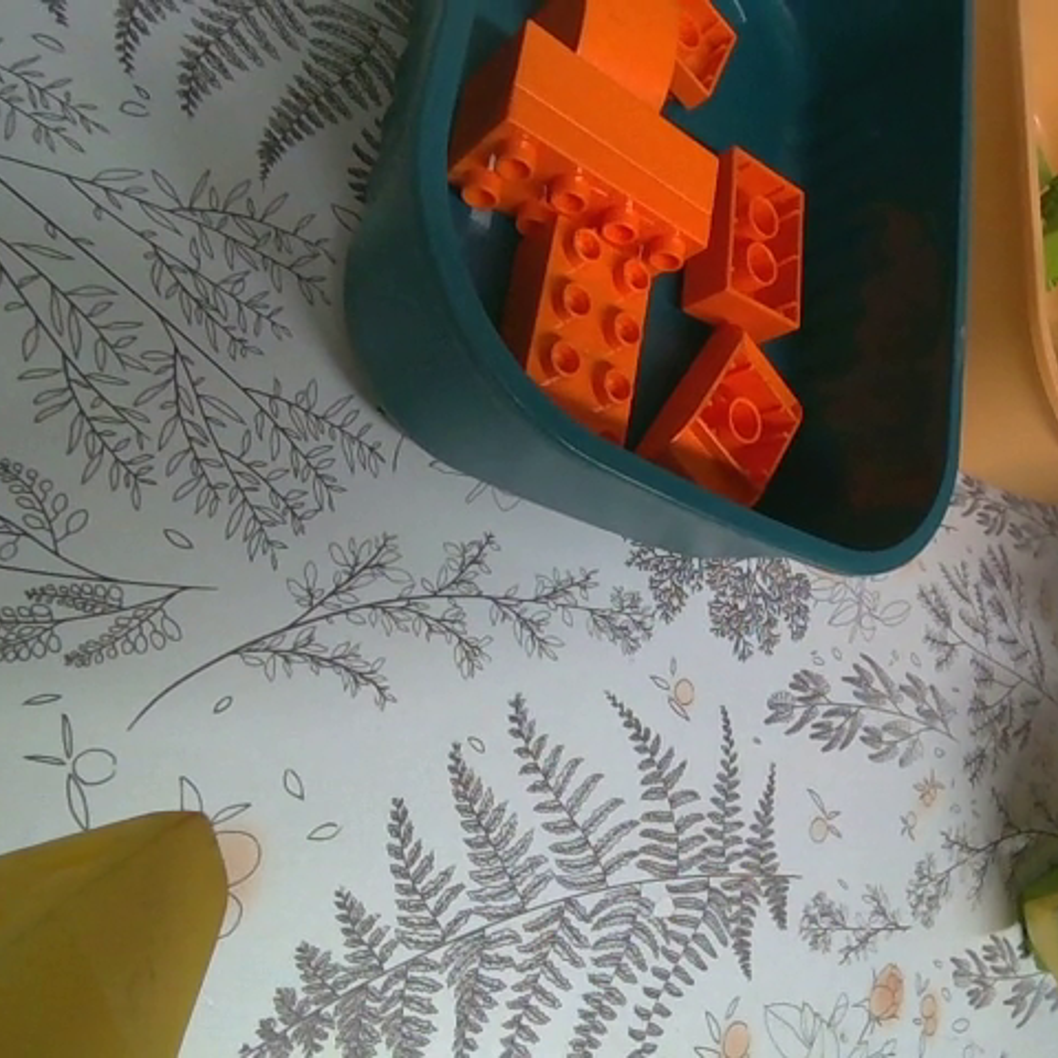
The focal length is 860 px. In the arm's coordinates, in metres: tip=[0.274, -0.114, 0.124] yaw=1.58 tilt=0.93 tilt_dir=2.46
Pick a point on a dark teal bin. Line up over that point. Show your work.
Dark teal bin: at (847, 93)
Where the gripper would land: (298, 789)
Error right in the picture ~ 0.166 m
Error up in the picture ~ 0.229 m
Picture right, in the arm's axes = (cos(yaw), sin(yaw)) = (cos(1.58), sin(1.58)) = (-0.009, 1.000)
Picture up, in the arm's axes = (-sin(yaw), cos(yaw)) = (-1.000, -0.009)
Move = error right * picture right + error up * picture up = 0.166 * (-0.009, 1.000) + 0.229 * (-1.000, -0.009) = (-0.230, 0.164) m
Goal = tip + move = (0.274, -0.114) + (-0.230, 0.164) = (0.044, 0.050) m
Length of the move = sqrt((-0.230)**2 + 0.164**2) = 0.282 m
Already lined up (within 0.02 m)? 0.282 >= 0.02, so no
